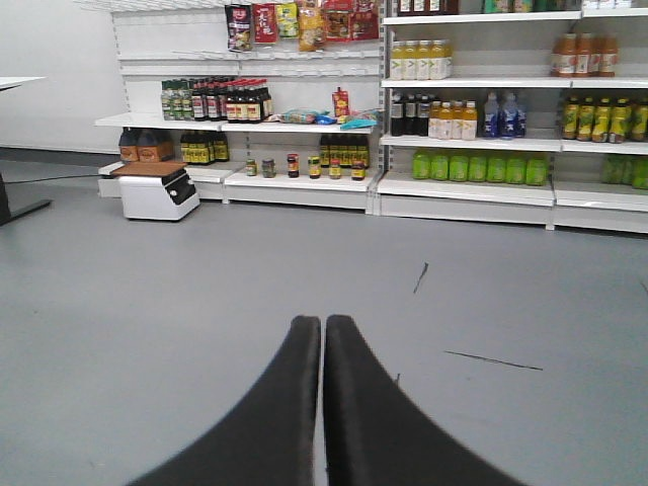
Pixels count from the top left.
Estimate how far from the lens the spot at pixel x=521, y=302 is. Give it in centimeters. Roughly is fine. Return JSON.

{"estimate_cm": 191}

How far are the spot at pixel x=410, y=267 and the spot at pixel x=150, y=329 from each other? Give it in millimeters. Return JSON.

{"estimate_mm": 1097}

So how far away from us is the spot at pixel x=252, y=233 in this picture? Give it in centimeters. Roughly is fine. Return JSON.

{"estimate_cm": 263}

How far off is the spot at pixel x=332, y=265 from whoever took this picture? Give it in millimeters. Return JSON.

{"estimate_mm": 2243}

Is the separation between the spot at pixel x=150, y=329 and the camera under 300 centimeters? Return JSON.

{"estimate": true}

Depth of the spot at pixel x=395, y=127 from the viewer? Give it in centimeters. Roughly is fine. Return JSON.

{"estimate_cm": 276}

